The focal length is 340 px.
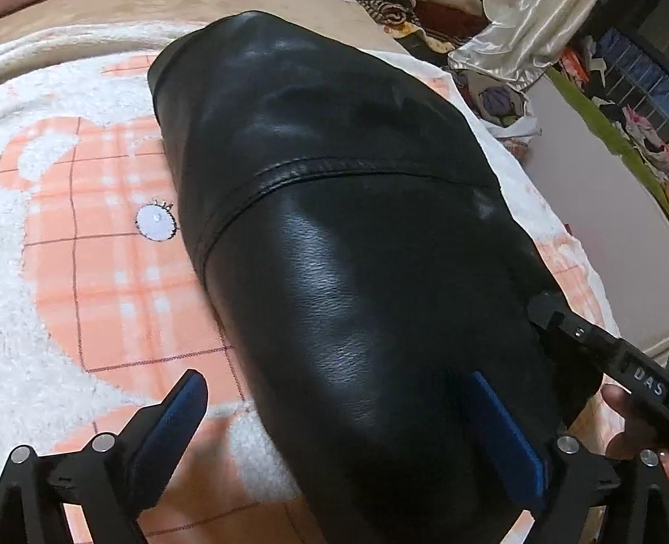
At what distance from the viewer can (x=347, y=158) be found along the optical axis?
125 millimetres

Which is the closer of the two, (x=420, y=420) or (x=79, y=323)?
(x=420, y=420)

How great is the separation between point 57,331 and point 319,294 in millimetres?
137

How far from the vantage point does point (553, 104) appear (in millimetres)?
1301

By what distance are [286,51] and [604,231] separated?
66.25 inches

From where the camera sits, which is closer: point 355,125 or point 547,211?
point 355,125

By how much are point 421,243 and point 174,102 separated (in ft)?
0.496

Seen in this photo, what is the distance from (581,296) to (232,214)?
420 millimetres

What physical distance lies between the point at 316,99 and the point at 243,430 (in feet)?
0.505

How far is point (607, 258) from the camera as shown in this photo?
1.197m

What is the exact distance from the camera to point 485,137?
48.6 centimetres

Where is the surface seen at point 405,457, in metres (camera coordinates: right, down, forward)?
(0.022, 0.057, 0.090)

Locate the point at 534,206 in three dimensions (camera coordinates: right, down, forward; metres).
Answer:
(0.284, -0.095, 0.410)

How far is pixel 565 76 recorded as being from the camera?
122.8cm

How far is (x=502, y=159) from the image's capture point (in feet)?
1.497

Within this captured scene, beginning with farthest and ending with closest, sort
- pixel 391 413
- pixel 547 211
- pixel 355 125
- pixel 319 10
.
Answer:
pixel 319 10 > pixel 547 211 > pixel 355 125 > pixel 391 413

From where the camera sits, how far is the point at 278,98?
128 millimetres

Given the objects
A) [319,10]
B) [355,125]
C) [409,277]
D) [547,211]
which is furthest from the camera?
[319,10]

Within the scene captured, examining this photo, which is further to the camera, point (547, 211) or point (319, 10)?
point (319, 10)

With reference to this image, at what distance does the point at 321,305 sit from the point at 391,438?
0.155ft

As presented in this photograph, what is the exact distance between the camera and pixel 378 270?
0.111 meters

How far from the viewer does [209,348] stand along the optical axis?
157 millimetres

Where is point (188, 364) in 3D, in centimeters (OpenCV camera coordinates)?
(-7.1, 4.5, 14.8)
